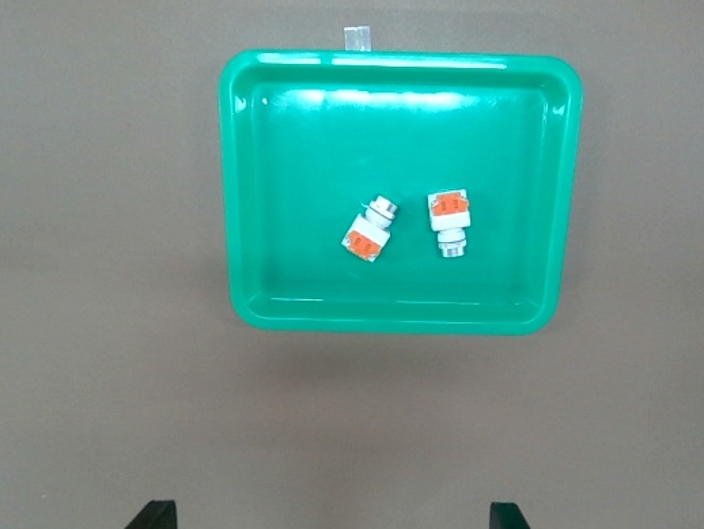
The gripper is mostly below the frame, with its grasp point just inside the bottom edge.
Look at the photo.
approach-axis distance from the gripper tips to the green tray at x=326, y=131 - 0.369 meters.
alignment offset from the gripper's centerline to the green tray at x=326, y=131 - 0.031 meters left and 0.210 meters up.
